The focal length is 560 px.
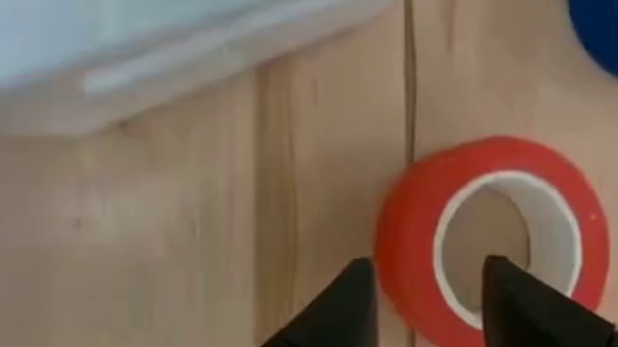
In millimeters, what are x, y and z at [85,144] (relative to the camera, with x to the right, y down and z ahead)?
(-57, -7, 155)

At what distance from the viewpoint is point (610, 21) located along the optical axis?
0.162 meters

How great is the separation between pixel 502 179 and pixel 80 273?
0.114 meters

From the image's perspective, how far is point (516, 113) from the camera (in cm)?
17.1

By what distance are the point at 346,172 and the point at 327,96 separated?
23 mm

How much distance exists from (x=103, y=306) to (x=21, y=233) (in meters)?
0.027

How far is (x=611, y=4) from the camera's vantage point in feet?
0.521

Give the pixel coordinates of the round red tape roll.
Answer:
(492, 245)

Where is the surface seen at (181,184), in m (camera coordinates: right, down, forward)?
(-0.033, 0.003, 0.157)

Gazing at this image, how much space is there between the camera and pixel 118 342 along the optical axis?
151 mm

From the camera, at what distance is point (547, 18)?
17.5cm

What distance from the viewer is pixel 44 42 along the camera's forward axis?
153 mm

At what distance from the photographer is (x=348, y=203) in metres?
0.162

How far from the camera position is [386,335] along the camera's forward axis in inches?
6.29

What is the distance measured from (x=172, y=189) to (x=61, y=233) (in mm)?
29
